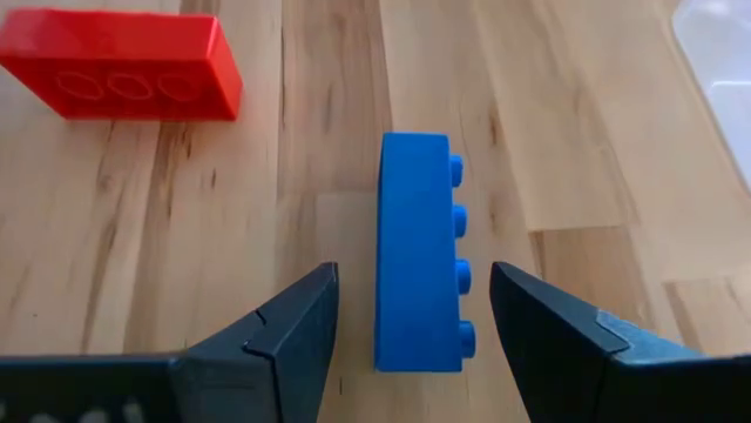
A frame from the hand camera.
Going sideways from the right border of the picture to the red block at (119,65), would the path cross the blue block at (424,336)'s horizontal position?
yes
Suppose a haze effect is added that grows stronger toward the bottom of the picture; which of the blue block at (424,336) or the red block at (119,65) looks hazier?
the blue block
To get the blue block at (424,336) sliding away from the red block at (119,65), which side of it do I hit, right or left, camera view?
left
